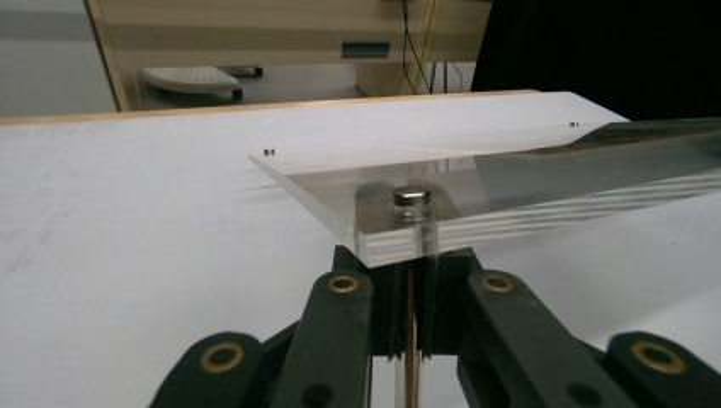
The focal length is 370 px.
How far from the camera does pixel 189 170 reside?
300 mm

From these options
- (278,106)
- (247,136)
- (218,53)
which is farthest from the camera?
(218,53)

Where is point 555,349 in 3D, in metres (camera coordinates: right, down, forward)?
(0.028, 0.021, 0.054)

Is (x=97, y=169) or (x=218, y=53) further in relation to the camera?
(x=218, y=53)

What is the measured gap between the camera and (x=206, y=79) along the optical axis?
167.7 cm

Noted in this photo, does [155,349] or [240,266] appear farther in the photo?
[240,266]

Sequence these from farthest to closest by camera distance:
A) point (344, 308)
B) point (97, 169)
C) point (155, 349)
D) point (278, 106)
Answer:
1. point (278, 106)
2. point (97, 169)
3. point (155, 349)
4. point (344, 308)

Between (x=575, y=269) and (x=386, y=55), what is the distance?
141.6 cm

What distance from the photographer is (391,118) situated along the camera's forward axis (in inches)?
16.86

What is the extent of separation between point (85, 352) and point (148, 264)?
5.8 cm

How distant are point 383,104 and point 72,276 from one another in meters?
0.357

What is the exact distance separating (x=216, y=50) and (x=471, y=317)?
141.3 centimetres

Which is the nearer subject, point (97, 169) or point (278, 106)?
point (97, 169)

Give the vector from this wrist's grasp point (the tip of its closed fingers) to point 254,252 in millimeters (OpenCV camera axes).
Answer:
(-78, 23, 123)

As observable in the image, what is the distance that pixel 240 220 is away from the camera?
259 mm

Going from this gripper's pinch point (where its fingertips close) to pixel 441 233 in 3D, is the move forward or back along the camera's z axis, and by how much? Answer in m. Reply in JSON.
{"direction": "back", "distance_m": 0.041}

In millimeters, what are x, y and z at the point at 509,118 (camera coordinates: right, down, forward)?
(191, -111, 473)

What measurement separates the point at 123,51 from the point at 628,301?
139.5cm

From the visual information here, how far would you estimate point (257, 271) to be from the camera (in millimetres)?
226

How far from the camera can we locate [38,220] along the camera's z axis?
236 mm

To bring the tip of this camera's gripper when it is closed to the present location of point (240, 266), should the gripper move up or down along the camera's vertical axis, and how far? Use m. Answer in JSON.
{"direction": "down", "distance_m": 0.031}

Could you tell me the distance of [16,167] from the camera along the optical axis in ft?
0.903

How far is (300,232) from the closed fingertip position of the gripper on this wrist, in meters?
0.154

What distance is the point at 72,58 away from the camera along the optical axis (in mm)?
1070

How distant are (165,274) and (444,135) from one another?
0.307 m

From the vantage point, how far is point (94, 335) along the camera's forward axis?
0.593 ft

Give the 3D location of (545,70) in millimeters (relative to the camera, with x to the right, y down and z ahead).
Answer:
(623, -453, 1242)
